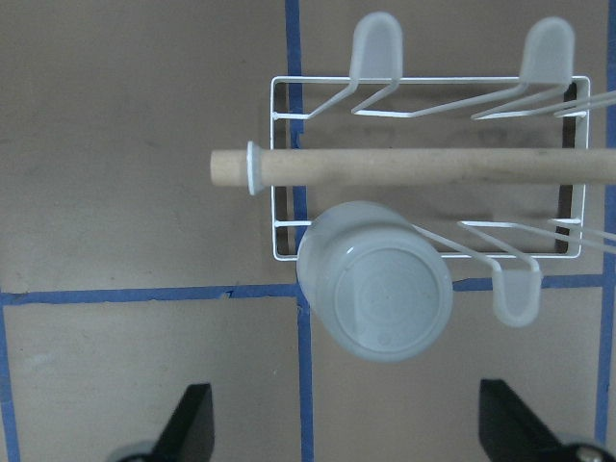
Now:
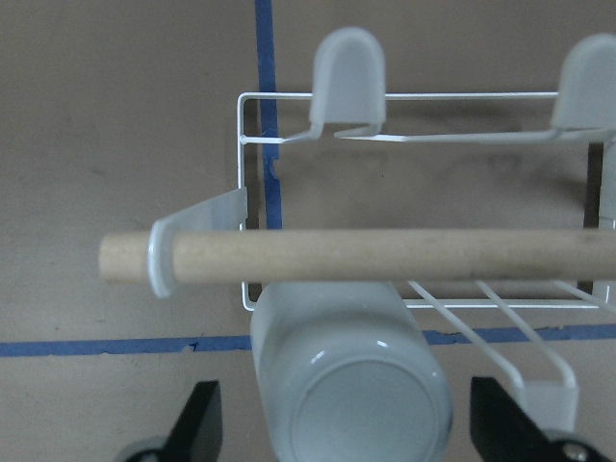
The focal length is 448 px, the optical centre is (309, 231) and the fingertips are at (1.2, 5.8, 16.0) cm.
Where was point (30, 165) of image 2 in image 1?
[93, 137]
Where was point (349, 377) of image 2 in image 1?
[375, 262]
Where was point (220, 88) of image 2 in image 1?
[255, 73]
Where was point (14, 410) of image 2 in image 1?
[72, 350]
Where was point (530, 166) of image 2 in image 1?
[514, 139]
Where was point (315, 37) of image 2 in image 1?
[335, 30]
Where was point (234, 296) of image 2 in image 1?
[265, 250]
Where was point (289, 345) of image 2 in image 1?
[332, 245]
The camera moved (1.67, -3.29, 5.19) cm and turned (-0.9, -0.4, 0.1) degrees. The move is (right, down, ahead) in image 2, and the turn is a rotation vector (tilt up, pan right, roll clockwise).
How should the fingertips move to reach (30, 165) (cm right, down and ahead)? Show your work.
Match in image 1: (93, 137)
Lens distortion: small
Corrected for the turn = (93, 137) rotated by (0.9, 0.4, -0.1) degrees = (96, 130)
Disparity in x = 96 - 30 = 66 px
Pixels from centre = 96 - 309 = -213 px
Depth = (focal length × move right - pixels from centre × move ahead) / disparity = (448 × 1.67 - (-213) × 5.19) / 66 = (748.16 - (-1105.47)) / 66 = 1853.63 / 66 = 28.1 cm
Right of the camera = (x - centre x) × depth / focal length = (30 - 309) × 28.1 / 448 = -17.5 cm
Down from the camera = (y - centre y) × depth / focal length = (165 - 231) × 28.1 / 448 = -4.1 cm
Offset = (right, down, depth) - fingertips = (-17.5, -4.1, 28.1) - (1.2, 5.8, 16.0) = (-18.7, -9.9, 12.1) cm
Is that point where the fingertips would close? no
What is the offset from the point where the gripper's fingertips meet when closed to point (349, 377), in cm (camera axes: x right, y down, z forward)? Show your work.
Match in image 1: (375, 262)
Lens distortion: small
Corrected for the turn = (375, 262) rotated by (0.9, 0.4, -0.1) degrees = (378, 255)
Disparity in y = 255 - 377 = -122 px
Pixels from centre = 255 - 231 = 24 px
Depth = (focal length × move down - pixels from centre × move ahead) / disparity = (448 × (-3.29) - 24 × 5.19) / (-122) = (-1473.92 - 124.56) / (-122) = -1598.48 / (-122) = 13.1 cm
Right of the camera = (x - centre x) × depth / focal length = (349 - 309) × 13.1 / 448 = 1.2 cm
Down from the camera = (y - centre y) × depth / focal length = (377 - 231) × 13.1 / 448 = 4.3 cm
Offset = (right, down, depth) - fingertips = (1.2, 4.3, 13.1) - (1.2, 5.8, 16.0) = (0.0, -1.5, -2.9) cm
Is that point where the fingertips would close? maybe
